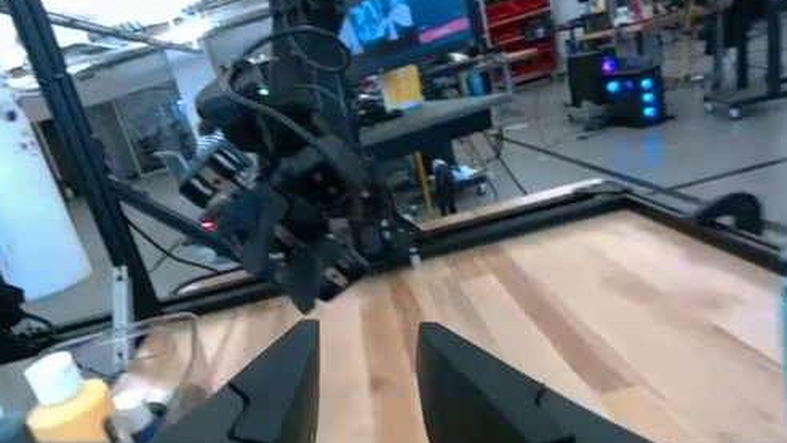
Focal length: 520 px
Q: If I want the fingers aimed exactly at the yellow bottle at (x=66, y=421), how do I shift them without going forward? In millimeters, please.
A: 163 mm to the left; 147 mm down
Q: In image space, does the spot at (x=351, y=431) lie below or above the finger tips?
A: below
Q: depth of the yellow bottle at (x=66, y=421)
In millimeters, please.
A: 309 mm
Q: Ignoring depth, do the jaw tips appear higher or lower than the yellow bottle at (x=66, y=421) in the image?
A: higher
